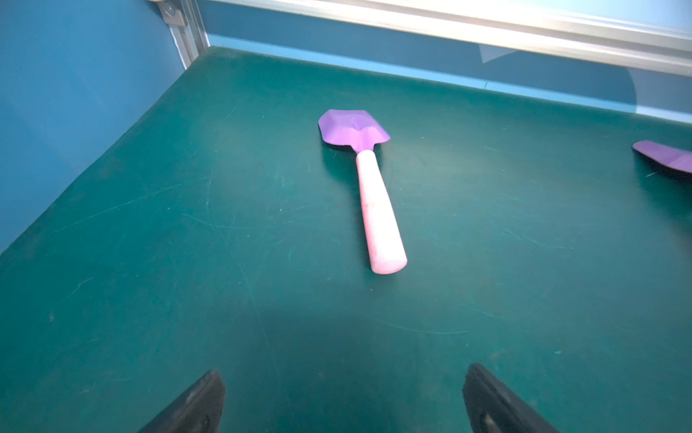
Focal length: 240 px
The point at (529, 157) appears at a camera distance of 0.280 m.
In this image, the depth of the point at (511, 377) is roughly 0.154 m.
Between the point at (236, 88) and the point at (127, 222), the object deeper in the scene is the point at (236, 88).
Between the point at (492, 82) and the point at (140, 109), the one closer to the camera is the point at (140, 109).
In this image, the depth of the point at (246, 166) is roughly 0.235 m.
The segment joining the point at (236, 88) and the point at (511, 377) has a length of 0.386 m.
